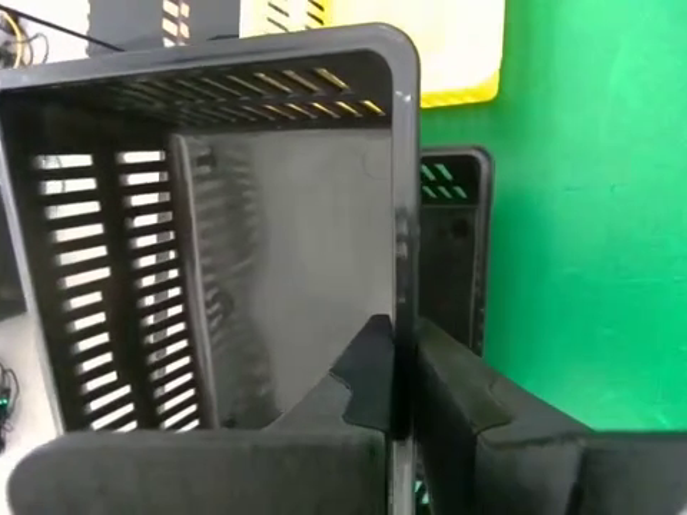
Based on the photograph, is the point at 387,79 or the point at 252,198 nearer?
the point at 387,79

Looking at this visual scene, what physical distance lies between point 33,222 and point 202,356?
75mm

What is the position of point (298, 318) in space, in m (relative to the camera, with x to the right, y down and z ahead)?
(-0.016, 0.021, 0.164)

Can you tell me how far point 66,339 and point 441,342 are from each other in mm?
117

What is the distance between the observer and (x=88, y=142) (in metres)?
0.14

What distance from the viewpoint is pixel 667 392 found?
0.17 m

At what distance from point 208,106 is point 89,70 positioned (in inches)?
1.19

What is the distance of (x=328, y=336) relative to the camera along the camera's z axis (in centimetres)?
16.1

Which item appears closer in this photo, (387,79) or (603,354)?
(387,79)

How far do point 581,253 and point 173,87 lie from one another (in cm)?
15.7

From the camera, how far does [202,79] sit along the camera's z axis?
0.348 ft

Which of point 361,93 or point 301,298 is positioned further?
point 301,298

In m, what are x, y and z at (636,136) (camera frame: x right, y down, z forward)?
(0.112, -0.046, 0.173)

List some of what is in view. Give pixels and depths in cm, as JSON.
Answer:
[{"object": "black basket", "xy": [212, 245], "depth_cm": 17.2}]

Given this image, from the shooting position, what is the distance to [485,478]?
5.4cm

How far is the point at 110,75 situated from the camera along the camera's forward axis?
10.8 cm

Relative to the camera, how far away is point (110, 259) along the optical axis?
0.15 m

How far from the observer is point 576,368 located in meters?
0.18
